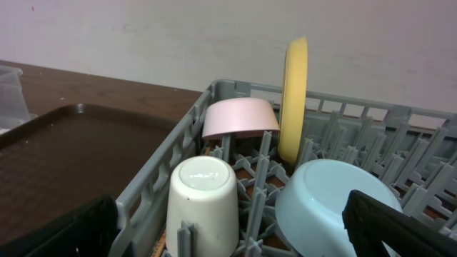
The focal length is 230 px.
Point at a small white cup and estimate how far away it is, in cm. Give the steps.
Pixel: (202, 196)
Endpoints: (168, 206), (237, 206)
Size in pixels = 237 - 168 = 69 px
Real size: about 6.0 cm
Distance = focal length * real size / size in pixels = 230 * 6.0 / 69 = 20.0 cm
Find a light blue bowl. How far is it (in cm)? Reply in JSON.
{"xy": [311, 200], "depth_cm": 20.5}
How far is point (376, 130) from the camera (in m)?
0.413
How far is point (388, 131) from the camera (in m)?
0.417
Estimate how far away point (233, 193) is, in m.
0.200
